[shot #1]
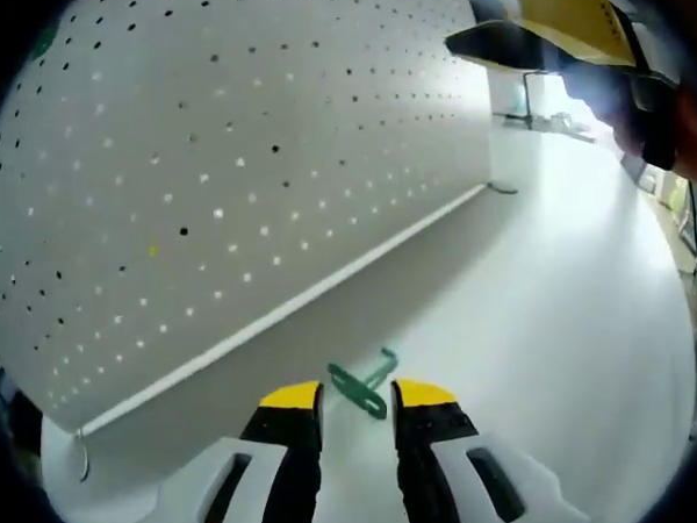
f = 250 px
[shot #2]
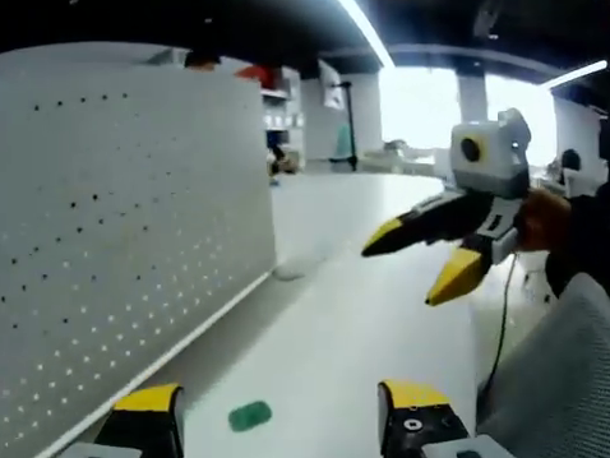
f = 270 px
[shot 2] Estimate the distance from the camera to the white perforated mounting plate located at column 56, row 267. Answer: approx. 6.7 inches
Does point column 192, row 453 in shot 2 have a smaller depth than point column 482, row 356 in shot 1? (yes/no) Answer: no
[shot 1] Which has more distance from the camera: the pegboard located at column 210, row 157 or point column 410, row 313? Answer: point column 410, row 313
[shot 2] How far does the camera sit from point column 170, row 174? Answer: approx. 11.6 inches
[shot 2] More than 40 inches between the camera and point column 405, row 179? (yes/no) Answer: yes
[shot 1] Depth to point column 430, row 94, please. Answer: approx. 8.5 inches
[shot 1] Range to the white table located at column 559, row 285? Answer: approx. 6.2 inches
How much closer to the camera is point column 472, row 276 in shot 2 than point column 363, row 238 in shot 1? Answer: 2.6 inches
